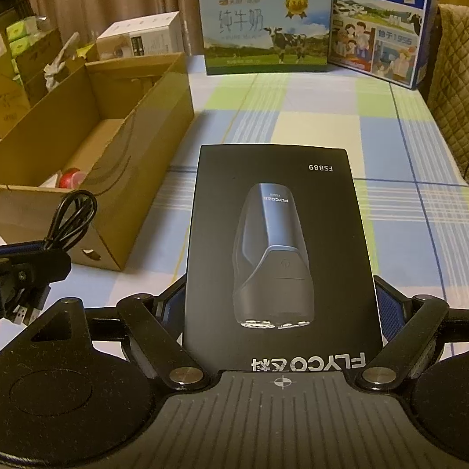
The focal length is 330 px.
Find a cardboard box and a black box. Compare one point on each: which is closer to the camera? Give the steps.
Cardboard box: pixel (384, 1), depth: about 55.7 cm
Black box: pixel (281, 295), depth: about 11.1 cm
Compare the depths: 11.1 < 55.7
Closer: black box
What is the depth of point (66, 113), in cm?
46.6
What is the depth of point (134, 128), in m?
0.351
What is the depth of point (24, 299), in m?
0.139
